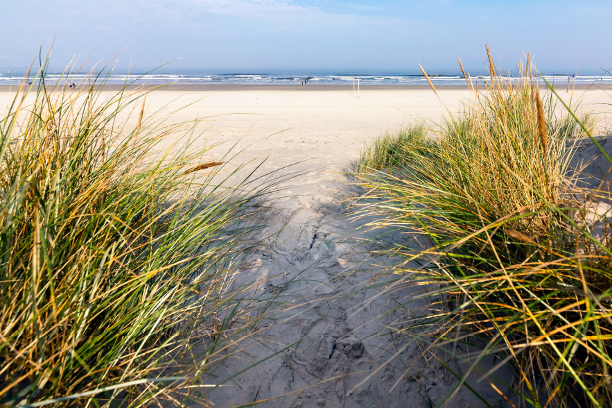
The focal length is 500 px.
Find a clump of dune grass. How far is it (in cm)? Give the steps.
Pixel: (475, 161)
Edge pixels: (369, 196), (590, 124)
Apparent size = sqrt((590 - 369)**2 + (196 - 124)**2) = 232 px
Physical size ~ 100.0 cm
Depth = focal length * physical size / apparent size = 500 * 100.0 / 232 = 215.5 cm
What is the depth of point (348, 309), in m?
1.961
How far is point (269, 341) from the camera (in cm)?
180.6
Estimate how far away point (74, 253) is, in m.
1.441
